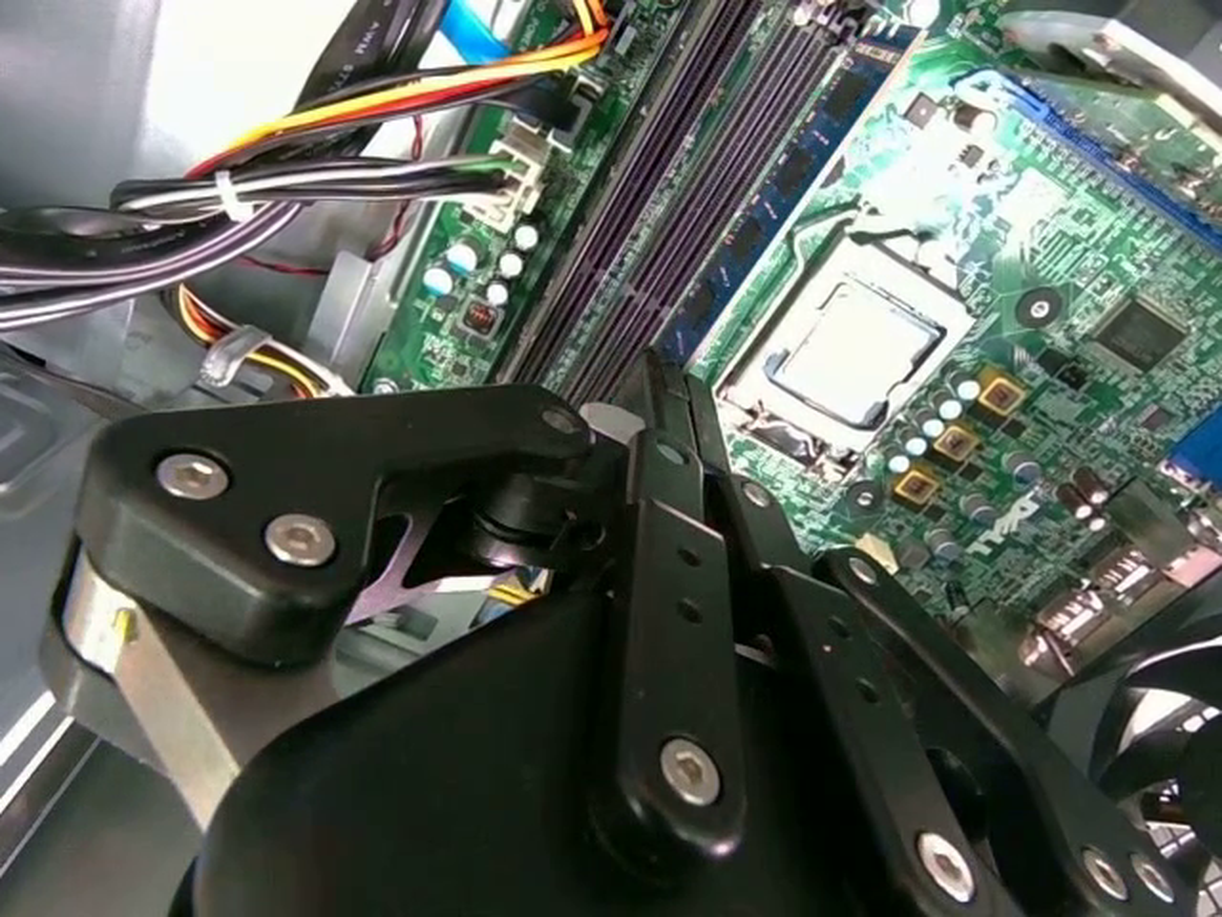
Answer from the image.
**Question:** Say the depth of the processor socket. Give it in centimeters. Tell me briefly.
**Answer:** It's about 20.9 cm away.

**Question:** The processor socket width, in centimeters? Tell me briefly.
**Answer:** About 5.8 cm.

